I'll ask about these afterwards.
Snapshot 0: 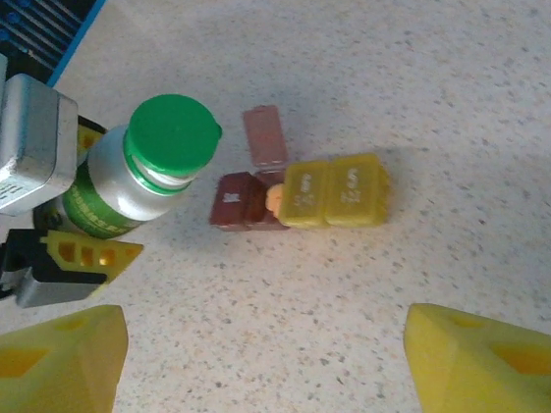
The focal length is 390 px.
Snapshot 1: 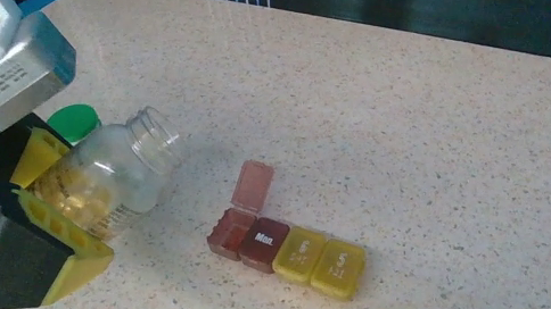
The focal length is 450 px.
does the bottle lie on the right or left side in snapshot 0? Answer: left
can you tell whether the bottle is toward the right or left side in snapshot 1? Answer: left
